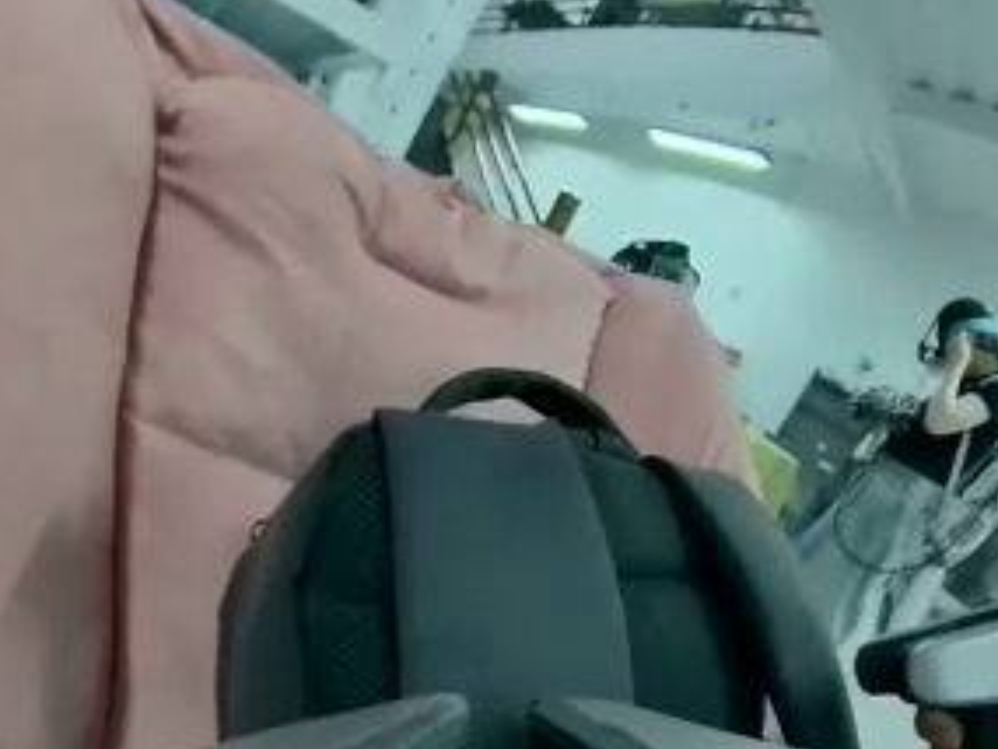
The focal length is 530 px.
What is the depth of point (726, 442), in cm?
47.1
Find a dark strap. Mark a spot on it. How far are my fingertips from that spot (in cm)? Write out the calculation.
Where the fingertips would meet: pixel (537, 680), depth ≈ 11.0 cm
Dark strap: pixel (506, 582), depth ≈ 14.3 cm
Forward = object depth − fingertip depth = 14.3 − 11.0 = 3.3 cm
Right of the fingertips ≈ -0.7 cm
Down from the fingertips ≈ -1.3 cm
Straight-line distance = √(forward² + right² + down²) = √(3.3² + (-0.7)² + (-1.3)²) = 3.6 cm
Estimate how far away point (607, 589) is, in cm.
15.1
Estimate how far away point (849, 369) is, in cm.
333.7
